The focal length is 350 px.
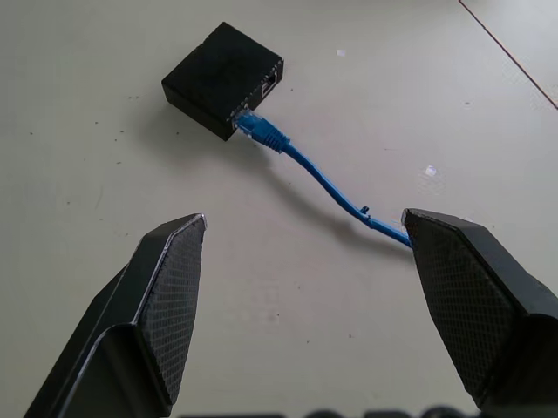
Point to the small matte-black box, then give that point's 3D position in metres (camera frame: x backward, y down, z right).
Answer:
[223,80], at (-0.188, -0.070, -0.028)

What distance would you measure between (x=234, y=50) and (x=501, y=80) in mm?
182

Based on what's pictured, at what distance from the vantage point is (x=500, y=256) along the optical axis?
0.07 m

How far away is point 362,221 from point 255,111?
0.09 m

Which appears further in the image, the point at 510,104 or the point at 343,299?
the point at 510,104

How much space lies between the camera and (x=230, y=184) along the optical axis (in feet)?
0.62

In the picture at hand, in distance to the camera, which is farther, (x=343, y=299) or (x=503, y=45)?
(x=503, y=45)

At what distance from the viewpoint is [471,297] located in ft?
0.23

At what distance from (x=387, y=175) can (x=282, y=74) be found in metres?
0.09

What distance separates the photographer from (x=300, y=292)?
17.3 centimetres

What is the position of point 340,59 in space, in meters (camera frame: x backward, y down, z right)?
(-0.223, -0.097, 0.043)

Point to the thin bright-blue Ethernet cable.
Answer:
(321,178)

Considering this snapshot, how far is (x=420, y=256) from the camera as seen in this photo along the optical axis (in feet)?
0.32

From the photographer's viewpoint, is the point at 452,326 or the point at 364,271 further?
the point at 364,271

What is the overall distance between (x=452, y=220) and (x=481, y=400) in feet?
0.13

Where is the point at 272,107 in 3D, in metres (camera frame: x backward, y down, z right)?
(-0.207, -0.061, -0.001)

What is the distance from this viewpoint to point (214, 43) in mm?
195

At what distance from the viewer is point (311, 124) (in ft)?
0.68

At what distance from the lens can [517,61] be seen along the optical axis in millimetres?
239
